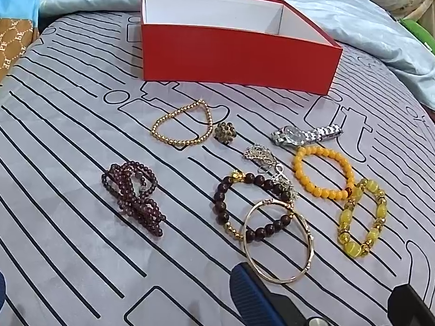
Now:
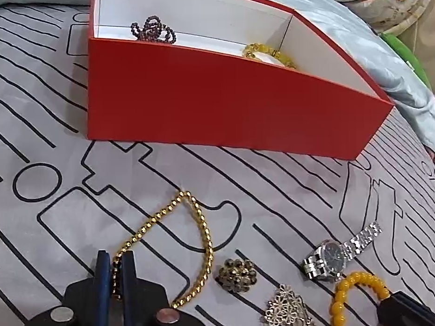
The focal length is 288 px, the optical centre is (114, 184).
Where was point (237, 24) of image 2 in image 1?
[242, 16]
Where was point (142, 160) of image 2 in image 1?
[174, 88]
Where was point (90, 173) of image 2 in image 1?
[145, 93]
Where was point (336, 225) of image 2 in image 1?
[300, 122]
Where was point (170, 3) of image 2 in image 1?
[195, 6]
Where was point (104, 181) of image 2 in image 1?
[153, 96]
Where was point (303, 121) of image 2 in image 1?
[269, 63]
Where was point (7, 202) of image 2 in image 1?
[100, 104]
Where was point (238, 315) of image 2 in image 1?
[227, 153]
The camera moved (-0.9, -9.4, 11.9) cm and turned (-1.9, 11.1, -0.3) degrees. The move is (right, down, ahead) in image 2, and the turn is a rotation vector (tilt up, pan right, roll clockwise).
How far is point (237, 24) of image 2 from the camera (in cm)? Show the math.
In image 1: (242, 16)
Lens distortion: too large to triangulate
Estimated depth ~ 26.4 cm
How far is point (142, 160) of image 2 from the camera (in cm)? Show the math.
In image 1: (174, 88)
Lens distortion: too large to triangulate
Estimated depth ~ 16.3 cm
